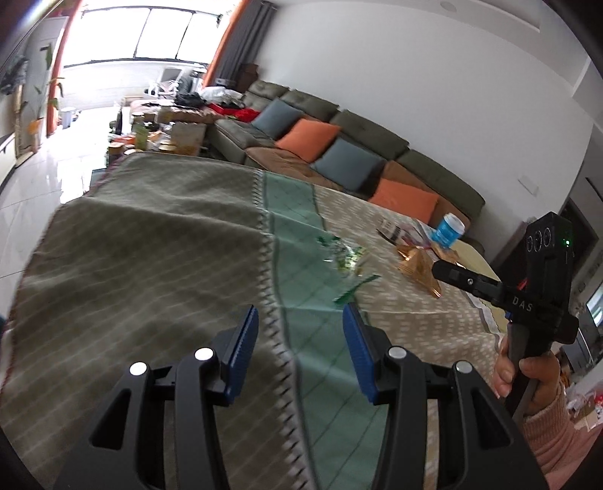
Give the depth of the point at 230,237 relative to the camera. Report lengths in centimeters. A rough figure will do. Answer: 20 centimeters
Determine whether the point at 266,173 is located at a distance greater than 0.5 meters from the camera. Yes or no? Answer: No
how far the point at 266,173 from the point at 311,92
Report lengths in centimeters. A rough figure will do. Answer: 231 centimeters
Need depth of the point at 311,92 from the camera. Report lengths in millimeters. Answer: 2036 millimeters
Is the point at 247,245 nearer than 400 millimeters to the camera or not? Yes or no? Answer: Yes
